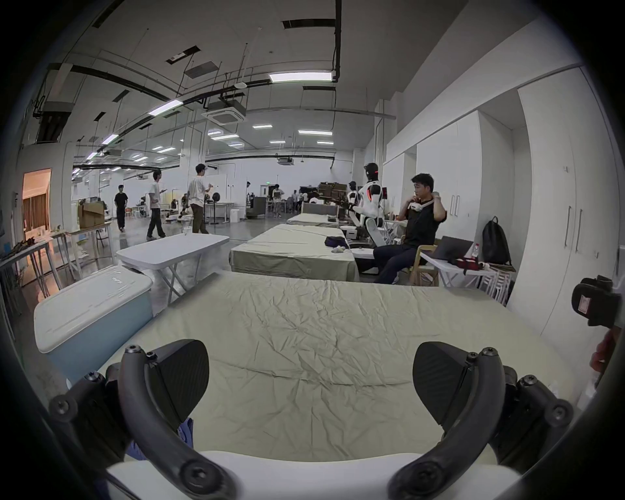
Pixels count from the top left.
* **depth reading for the point at (283, 320):** 71.9cm
* **camera-to-point at (344, 387) distance:** 42.9cm
* **viewer distance to the point at (455, 236):** 182.9cm
* **distance from the point at (263, 344) to the point at (283, 320):** 15.5cm
* **camera depth of the point at (263, 344):** 57.8cm
* **the point at (266, 293) or the point at (368, 382) in front:** the point at (368, 382)
